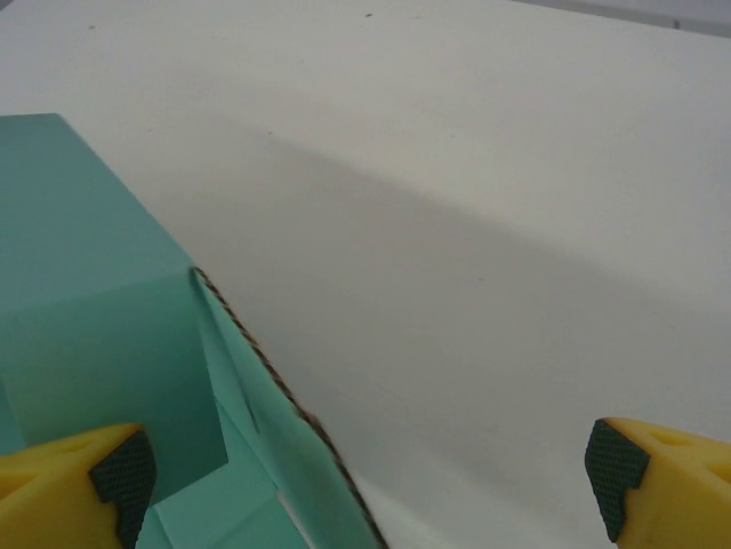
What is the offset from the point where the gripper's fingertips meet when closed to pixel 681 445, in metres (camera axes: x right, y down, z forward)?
(0.054, -0.006, -0.017)

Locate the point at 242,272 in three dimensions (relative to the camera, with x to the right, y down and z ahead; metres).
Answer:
(-0.080, -0.001, 0.284)

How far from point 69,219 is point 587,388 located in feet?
0.74

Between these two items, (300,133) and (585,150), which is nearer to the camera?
(585,150)

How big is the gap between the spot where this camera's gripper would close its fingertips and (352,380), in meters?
0.15

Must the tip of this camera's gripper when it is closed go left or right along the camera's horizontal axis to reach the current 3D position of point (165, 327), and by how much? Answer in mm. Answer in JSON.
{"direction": "left", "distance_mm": 46}

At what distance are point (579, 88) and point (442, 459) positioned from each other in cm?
25.6

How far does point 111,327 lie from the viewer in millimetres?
93

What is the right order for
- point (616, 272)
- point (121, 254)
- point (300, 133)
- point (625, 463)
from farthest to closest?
point (300, 133) → point (616, 272) → point (121, 254) → point (625, 463)

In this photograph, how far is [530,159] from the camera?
28.5cm

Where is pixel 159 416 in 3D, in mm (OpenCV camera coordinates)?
(-48, 33, 103)

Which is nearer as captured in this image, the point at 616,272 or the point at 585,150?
the point at 616,272

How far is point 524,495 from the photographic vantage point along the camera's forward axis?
20.3 centimetres

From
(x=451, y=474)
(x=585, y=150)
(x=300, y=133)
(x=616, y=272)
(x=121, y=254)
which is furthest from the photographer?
(x=300, y=133)

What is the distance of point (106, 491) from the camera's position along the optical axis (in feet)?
0.26

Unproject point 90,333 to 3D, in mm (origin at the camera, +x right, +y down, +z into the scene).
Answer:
(-57, 12, 91)

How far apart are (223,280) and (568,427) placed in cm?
21.3

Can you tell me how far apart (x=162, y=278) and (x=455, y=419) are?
0.558 feet

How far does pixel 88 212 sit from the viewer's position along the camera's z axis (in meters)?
0.12

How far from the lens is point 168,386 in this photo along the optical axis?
0.10 meters

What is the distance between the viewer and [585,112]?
0.956ft

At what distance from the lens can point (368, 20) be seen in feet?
1.23

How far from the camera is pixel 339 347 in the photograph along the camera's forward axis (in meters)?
0.25

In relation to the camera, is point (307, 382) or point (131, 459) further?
point (307, 382)

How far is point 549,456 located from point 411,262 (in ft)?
0.41

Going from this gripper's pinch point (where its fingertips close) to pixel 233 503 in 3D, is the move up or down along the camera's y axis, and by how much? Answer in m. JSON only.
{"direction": "down", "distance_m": 0.069}

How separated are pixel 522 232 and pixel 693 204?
95 mm
